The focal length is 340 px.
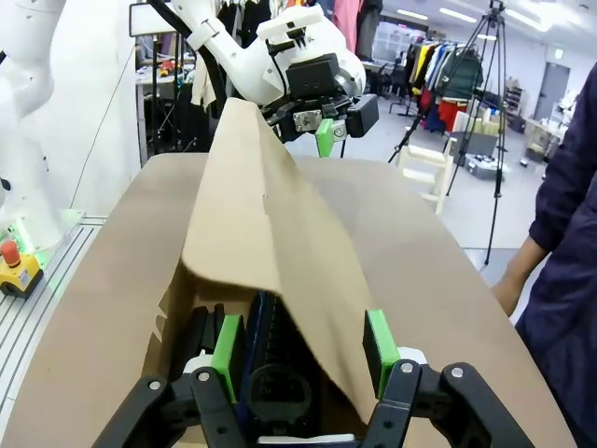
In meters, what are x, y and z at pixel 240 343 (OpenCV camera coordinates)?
(-0.024, 0.045, 0.132)

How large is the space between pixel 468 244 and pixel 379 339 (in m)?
2.461

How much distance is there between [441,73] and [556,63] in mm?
3362

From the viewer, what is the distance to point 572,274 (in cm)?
34.8

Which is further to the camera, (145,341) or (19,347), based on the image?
(19,347)

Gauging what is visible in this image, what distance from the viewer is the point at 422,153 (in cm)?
237.2

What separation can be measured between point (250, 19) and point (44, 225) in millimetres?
1440

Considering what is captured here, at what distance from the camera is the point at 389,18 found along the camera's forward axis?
523.7 centimetres

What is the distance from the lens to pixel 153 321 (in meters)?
0.349

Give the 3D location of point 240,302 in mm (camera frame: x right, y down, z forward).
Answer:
(-69, 82, 383)

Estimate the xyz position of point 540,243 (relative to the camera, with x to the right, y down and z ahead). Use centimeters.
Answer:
(40.8, 1.9, 47.0)

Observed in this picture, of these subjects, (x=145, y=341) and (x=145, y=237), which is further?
(x=145, y=237)

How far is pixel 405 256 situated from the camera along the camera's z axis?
0.497 metres

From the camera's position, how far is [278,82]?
0.408 metres

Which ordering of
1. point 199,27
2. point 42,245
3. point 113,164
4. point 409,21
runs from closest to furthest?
point 199,27
point 42,245
point 113,164
point 409,21

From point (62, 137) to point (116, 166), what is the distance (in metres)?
0.398

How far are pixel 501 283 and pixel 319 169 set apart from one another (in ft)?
1.467

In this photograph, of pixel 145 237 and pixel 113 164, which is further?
pixel 113 164

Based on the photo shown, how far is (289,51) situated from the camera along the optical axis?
36.1 centimetres

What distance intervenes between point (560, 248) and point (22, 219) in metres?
0.979

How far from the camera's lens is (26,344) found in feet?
1.352

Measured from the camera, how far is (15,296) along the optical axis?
1.608 ft

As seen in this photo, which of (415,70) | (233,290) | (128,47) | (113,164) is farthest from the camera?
(415,70)
